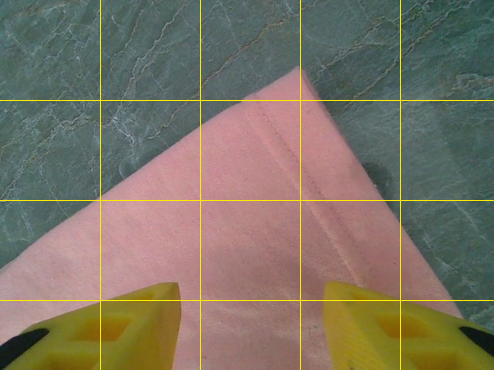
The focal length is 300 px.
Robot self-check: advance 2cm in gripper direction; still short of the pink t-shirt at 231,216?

Yes

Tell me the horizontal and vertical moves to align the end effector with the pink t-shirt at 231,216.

Left by 0.7cm, then up by 1.0cm

